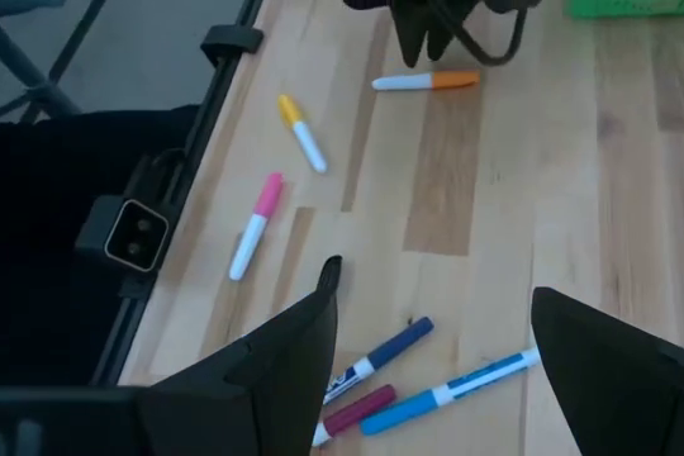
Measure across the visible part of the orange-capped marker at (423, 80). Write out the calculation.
Real size ≈ 8.9 cm
Opposite edges: (372, 85), (478, 76)
Size in the image = √((478 − 372)² + (85 − 76)²) = 106 px
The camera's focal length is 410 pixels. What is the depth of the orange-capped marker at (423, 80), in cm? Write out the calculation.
Depth = focal length × real size ÷ size in the image = 410 × 8.9 ÷ 106 = 34.4 cm
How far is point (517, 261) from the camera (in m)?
0.28
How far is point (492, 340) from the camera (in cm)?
26.2
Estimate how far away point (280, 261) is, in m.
0.30
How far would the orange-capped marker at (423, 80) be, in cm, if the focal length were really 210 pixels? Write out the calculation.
Depth = focal length × real size ÷ size in the image = 210 × 8.9 ÷ 106 = 17.6 cm
